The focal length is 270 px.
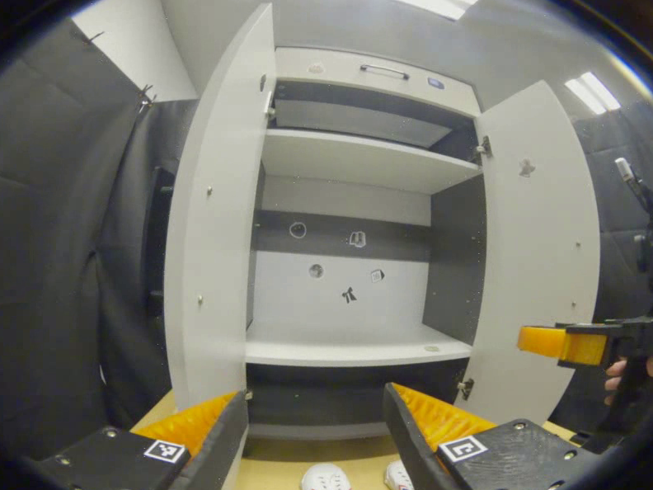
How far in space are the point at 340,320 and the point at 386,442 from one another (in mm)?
407

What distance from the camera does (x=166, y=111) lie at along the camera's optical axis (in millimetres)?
750

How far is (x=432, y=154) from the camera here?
552 millimetres

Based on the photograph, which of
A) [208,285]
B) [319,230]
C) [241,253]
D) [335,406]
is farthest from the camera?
[319,230]

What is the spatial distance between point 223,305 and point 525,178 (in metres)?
0.597

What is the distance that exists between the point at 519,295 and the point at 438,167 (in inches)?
15.30

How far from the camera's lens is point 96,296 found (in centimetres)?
58.7

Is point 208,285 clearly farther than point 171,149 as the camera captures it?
No

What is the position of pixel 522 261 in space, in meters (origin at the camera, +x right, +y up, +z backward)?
(0.389, -0.030, -0.416)

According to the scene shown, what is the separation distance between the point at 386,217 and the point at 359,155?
0.245 m

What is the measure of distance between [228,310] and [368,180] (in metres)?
0.577

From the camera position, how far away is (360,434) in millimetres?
420

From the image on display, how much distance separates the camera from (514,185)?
0.446m

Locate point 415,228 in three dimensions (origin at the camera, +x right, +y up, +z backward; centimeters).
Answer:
(27.0, 6.0, -76.2)

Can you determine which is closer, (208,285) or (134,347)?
(208,285)

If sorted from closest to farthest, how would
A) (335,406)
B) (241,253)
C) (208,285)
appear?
(208,285), (241,253), (335,406)

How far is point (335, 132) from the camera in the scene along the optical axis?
2.585 ft

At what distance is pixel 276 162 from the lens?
64.1 cm

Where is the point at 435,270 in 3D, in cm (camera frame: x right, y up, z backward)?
(32.3, -8.0, -72.8)

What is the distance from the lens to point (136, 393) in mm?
584

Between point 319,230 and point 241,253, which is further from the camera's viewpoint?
point 319,230

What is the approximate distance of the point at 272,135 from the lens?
19.93 inches

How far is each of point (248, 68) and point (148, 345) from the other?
0.842 metres
